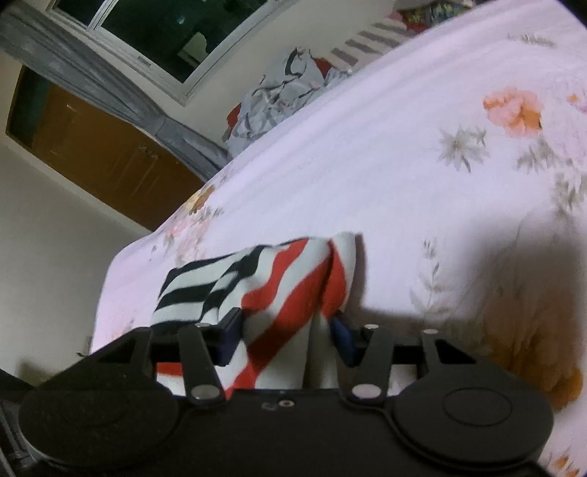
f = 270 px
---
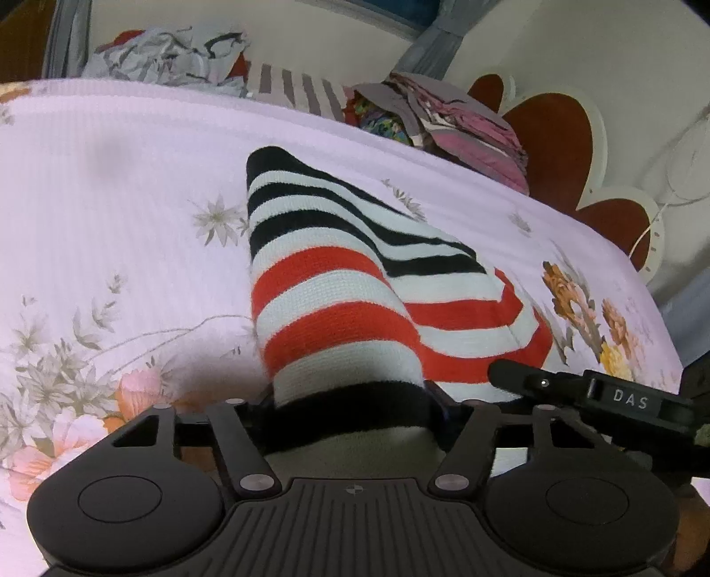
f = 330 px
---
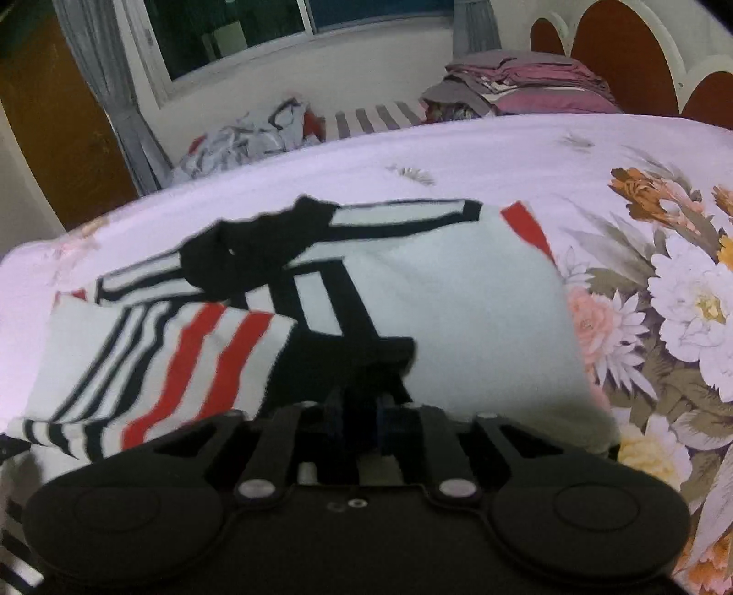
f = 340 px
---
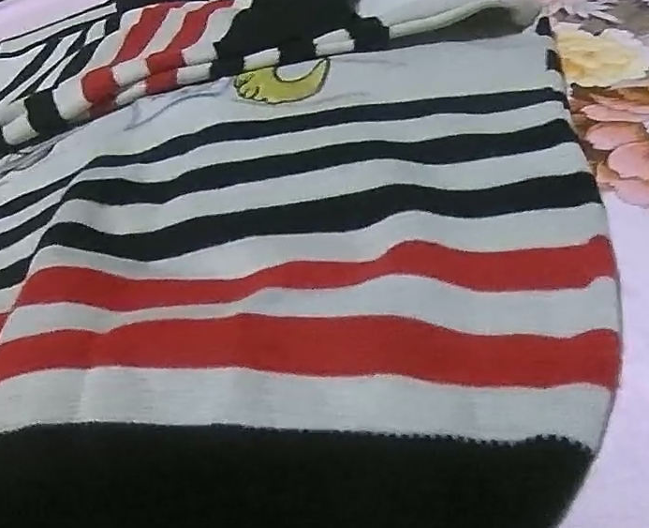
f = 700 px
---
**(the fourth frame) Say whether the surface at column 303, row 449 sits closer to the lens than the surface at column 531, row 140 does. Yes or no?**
yes

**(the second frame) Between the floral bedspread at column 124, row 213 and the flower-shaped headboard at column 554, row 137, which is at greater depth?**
flower-shaped headboard

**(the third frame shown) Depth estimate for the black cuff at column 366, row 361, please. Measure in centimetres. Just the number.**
16.5

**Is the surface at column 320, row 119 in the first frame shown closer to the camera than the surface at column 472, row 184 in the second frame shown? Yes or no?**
yes

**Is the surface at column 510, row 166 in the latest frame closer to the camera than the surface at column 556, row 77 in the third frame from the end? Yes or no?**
yes

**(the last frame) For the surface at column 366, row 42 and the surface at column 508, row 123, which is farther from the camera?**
surface at column 366, row 42

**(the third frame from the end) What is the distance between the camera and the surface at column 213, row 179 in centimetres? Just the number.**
23.2

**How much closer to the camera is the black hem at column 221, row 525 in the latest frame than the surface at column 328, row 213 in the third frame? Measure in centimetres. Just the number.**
12.0

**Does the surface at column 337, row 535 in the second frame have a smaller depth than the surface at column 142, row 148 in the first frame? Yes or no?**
yes

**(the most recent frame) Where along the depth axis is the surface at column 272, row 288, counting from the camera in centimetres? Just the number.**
22.7

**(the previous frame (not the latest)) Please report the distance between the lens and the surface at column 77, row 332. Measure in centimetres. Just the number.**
24.8

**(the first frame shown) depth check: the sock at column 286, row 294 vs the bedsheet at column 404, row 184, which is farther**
bedsheet

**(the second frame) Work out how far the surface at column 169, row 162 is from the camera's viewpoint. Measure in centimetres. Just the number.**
22.0

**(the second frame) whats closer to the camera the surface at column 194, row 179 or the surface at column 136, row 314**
surface at column 136, row 314

